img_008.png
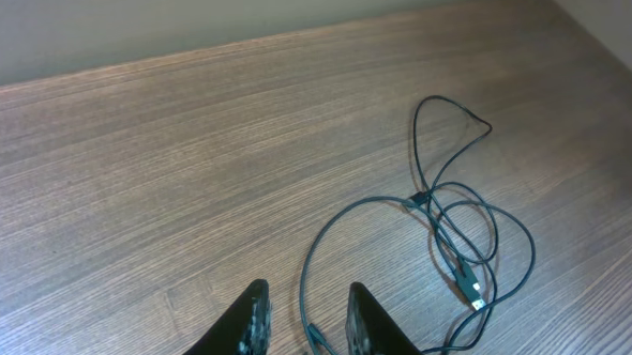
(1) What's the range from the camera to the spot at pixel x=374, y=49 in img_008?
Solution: about 553 mm
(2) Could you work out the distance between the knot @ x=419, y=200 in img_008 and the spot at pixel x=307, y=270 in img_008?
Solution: about 167 mm
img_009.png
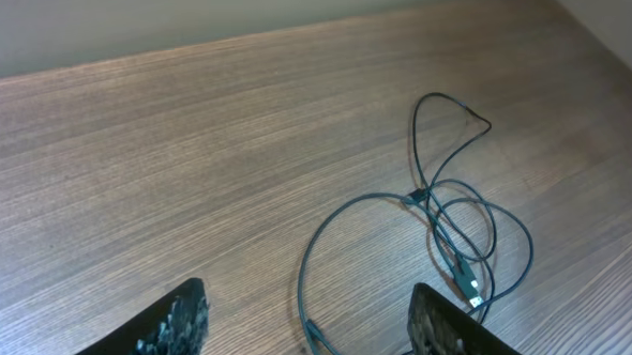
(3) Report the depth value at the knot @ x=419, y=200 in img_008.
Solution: about 427 mm
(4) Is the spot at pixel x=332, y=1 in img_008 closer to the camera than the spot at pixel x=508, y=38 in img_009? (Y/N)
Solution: Y
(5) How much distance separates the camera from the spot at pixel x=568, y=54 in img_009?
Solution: about 698 mm
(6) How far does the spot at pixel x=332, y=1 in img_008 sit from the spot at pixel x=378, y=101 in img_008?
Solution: about 181 mm
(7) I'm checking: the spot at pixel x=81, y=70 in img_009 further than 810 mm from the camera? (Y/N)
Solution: N
